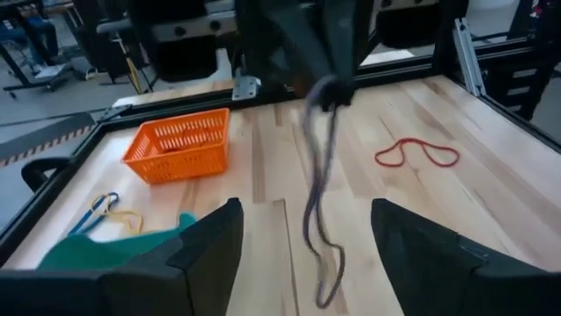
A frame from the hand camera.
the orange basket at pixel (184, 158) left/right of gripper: left
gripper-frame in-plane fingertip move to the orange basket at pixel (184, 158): 15 cm to the left, then 8 cm down
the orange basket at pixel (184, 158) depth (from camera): 41 cm
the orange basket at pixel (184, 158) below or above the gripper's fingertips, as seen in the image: above
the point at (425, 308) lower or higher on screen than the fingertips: lower
